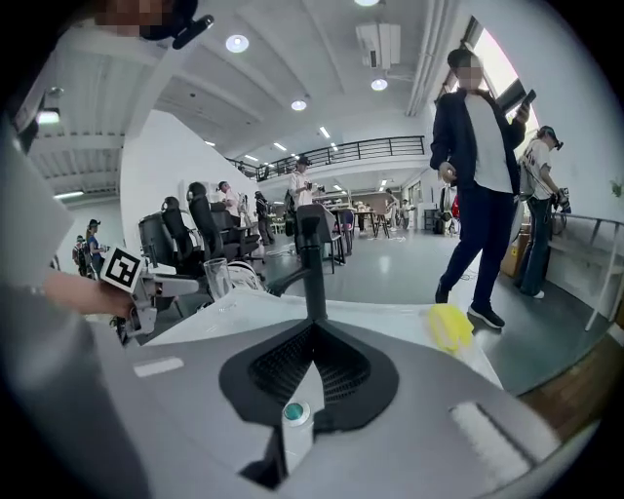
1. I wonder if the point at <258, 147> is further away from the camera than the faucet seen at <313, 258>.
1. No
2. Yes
2.
